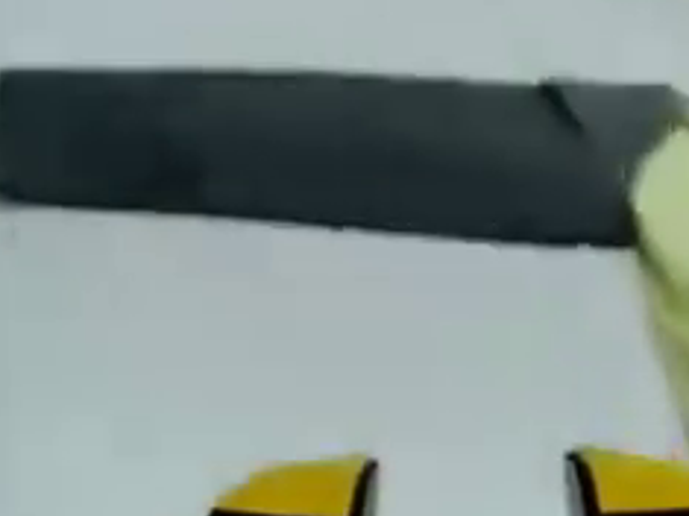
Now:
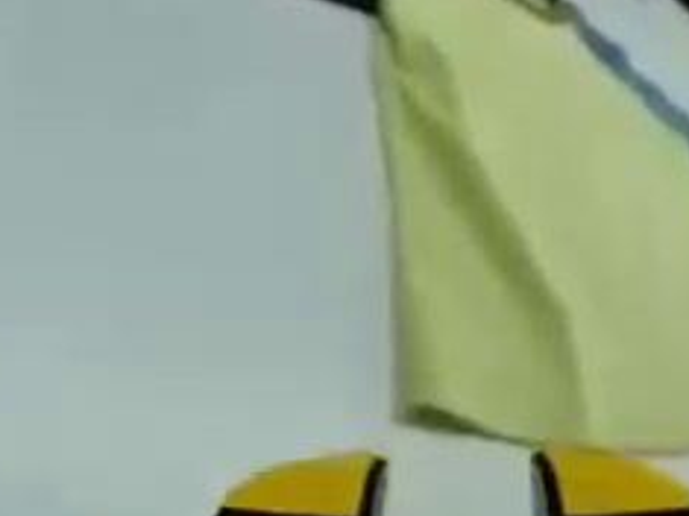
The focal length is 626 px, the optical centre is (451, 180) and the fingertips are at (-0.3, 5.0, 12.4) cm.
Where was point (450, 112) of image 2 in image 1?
out of view
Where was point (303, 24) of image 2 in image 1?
[564, 286]
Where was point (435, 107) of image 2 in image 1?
out of view
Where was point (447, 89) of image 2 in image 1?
out of view
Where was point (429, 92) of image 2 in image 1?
out of view
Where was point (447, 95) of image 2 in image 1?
out of view
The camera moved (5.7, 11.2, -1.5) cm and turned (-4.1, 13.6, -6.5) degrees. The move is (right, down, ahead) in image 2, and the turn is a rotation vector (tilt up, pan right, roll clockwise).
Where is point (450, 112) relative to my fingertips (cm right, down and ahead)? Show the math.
Match in image 1: out of view, so can't triangulate
Depth ≈ 29.8 cm
Right of the camera = (x - centre x) × depth / focal length = (450 - 451) × 29.8 / 626 = 0.0 cm
Down from the camera = (y - centre y) × depth / focal length = (112 - 180) × 29.8 / 626 = -3.2 cm
From the fingertips = (right, down, depth) - fingertips = (0.0, -3.2, 29.8) - (-0.3, 5.0, 12.4) = (0.3, -8.2, 17.4) cm
Between the fingers? no
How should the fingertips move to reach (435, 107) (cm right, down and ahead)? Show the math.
Match in image 1: out of view, so can't triangulate
Depth ≈ 29.7 cm
Right of the camera = (x - centre x) × depth / focal length = (435 - 451) × 29.7 / 626 = -0.8 cm
Down from the camera = (y - centre y) × depth / focal length = (107 - 180) × 29.7 / 626 = -3.5 cm
From the fingertips = (right, down, depth) - fingertips = (-0.8, -3.5, 29.7) - (-0.3, 5.0, 12.4) = (-0.5, -8.5, 17.3) cm
Between the fingers? no
